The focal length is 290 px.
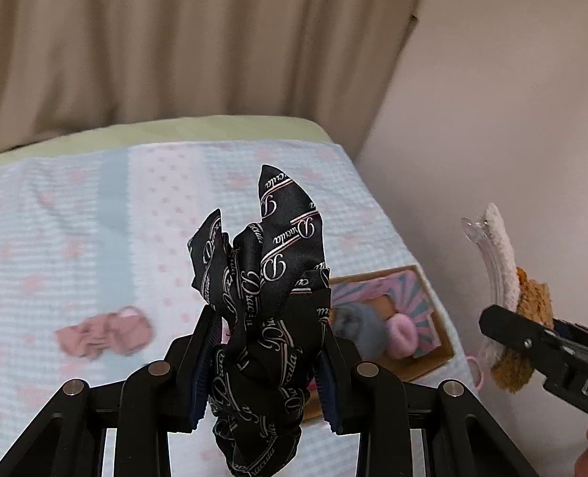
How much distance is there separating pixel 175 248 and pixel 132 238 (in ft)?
0.28

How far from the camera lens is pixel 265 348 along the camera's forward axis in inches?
3.30

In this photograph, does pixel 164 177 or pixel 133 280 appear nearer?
pixel 133 280

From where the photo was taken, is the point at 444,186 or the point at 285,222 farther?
the point at 444,186

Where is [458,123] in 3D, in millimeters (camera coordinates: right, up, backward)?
(428, 292, -622)

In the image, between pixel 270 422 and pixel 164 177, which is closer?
pixel 270 422

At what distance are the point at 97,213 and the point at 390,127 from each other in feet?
2.77

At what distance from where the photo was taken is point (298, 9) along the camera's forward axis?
56.8cm

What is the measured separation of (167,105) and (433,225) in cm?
79.0

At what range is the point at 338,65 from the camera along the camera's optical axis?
2.366ft

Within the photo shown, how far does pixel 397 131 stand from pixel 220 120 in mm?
535

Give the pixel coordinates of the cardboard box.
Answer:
(431, 358)

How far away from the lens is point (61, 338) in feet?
1.04

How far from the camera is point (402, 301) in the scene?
45.6 cm

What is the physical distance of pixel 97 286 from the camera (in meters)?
0.39

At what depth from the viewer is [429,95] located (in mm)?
681

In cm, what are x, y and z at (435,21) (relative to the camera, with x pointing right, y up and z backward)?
(41.3, 59.8, -57.2)

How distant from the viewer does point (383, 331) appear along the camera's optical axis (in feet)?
1.33
